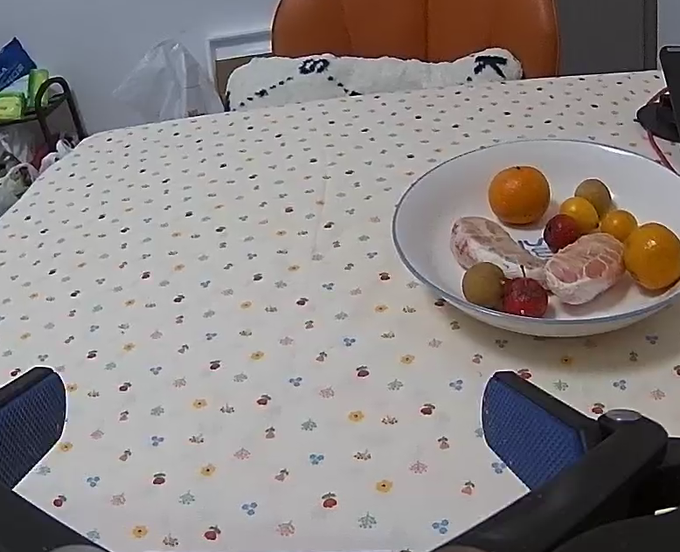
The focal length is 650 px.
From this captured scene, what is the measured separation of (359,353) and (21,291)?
281 millimetres

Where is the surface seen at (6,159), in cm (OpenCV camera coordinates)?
(-101.8, -34.7, 179.4)

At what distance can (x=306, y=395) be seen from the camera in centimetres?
35.1

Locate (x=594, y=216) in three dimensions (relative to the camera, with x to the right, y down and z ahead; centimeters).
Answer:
(16.9, -3.7, 40.8)

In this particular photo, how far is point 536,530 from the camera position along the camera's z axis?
0.216ft

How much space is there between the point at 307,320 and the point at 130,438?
129mm

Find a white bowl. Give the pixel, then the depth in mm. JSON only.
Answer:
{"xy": [436, 184], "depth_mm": 446}

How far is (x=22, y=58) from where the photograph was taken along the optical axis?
1853 millimetres

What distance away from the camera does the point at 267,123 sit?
0.671 m

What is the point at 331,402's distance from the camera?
13.54 inches

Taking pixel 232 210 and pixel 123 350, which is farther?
pixel 232 210

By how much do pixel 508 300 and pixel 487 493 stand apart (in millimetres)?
115

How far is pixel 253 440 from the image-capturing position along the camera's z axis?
0.328 metres

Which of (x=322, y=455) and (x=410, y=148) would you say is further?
(x=410, y=148)

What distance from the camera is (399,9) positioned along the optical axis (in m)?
0.963

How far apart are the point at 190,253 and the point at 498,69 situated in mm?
543

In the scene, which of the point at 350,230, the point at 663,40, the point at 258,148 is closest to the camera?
the point at 350,230

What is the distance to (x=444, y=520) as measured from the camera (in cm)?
27.4
